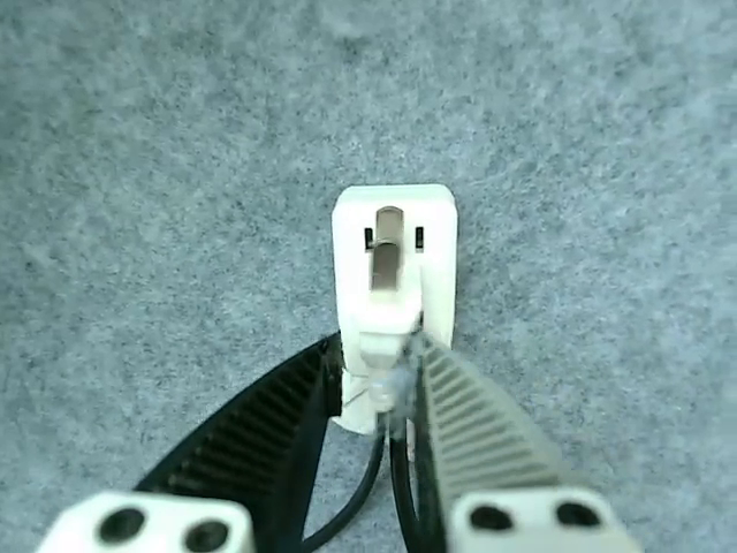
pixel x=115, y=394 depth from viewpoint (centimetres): 16.7
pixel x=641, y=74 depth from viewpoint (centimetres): 12.1
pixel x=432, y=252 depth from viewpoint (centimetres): 12.4
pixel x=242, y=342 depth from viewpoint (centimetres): 15.7
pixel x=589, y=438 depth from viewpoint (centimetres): 16.2
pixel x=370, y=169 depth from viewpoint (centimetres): 13.3
